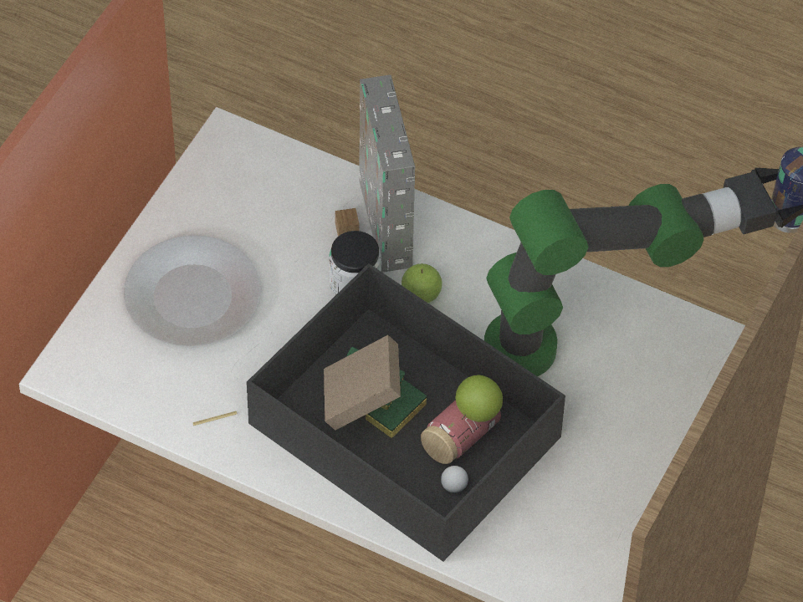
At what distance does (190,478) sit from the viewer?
5.609 m

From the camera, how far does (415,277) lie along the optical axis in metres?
4.850

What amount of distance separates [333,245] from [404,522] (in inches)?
19.92

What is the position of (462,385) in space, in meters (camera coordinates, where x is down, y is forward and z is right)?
(0.132, 4.632, 0.096)

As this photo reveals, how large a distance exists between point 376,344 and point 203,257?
427 mm

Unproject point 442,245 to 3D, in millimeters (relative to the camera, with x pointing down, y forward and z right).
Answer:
(-93, 4962, 68)

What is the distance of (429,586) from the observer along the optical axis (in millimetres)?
5479

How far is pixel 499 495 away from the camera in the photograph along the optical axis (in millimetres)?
4654

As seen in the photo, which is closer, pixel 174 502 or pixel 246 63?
pixel 174 502

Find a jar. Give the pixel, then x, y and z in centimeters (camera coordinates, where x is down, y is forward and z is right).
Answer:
(351,257), at (-7.0, 482.5, -8.1)

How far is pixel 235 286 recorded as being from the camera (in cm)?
490.0

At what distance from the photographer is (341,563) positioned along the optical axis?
5.505m

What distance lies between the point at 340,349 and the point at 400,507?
36.0cm

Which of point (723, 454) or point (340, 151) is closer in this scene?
point (723, 454)

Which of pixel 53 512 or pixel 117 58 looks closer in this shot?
pixel 117 58

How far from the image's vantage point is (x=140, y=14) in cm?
492.1

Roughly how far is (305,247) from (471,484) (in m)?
0.539

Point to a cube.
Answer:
(346, 221)

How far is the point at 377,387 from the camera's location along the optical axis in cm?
458.7
